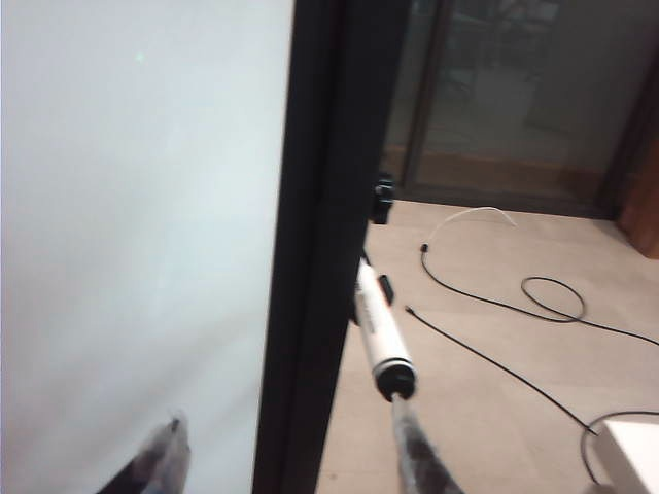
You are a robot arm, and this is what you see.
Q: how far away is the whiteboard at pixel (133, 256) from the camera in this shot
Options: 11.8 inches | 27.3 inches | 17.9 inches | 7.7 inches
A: 7.7 inches
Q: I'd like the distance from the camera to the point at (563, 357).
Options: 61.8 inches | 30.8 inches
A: 61.8 inches
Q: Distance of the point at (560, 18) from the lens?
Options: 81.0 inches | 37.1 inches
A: 81.0 inches
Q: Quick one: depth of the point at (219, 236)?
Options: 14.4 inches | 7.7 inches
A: 7.7 inches
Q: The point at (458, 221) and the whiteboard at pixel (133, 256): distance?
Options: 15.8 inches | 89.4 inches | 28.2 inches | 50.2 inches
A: 89.4 inches
